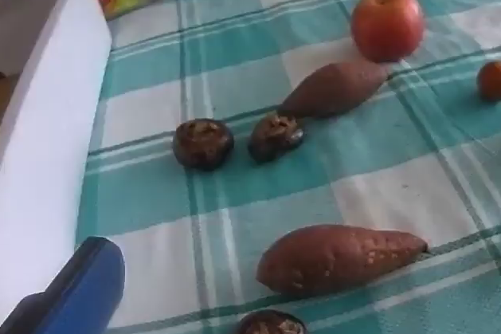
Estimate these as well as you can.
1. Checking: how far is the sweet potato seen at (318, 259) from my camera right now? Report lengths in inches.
Estimated at 10.2 in.
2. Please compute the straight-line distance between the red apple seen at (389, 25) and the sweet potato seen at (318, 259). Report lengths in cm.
My estimate is 22.7 cm.
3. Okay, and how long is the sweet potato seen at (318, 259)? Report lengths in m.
It comes to about 0.099 m.
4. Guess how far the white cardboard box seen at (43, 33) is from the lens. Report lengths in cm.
It's roughly 36.7 cm from the lens.
